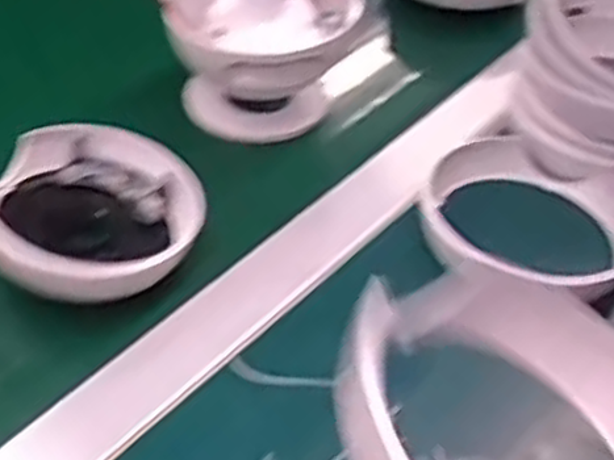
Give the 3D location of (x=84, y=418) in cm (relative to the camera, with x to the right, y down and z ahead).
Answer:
(-11.5, 9.7, 47.3)

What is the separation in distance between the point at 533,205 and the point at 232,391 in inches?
9.23

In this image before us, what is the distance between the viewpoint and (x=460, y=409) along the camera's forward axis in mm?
452

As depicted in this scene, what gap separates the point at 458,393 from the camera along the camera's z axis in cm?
44.9

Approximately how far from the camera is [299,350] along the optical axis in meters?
0.463

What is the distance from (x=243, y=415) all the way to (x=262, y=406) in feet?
0.034

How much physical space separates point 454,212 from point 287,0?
0.163 m

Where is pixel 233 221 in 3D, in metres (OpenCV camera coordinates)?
(-0.068, -0.008, 0.843)

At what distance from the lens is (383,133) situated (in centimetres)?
82.5

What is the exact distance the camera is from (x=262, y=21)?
58.2cm

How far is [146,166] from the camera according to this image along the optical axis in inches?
20.44

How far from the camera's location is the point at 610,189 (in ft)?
1.827

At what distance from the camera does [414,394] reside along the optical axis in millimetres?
452

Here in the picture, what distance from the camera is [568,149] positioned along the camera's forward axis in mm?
565

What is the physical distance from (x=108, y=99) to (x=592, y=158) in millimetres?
449

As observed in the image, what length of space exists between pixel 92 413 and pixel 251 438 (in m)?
0.096

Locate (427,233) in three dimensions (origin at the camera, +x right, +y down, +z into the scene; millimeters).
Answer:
(64, 1, 513)
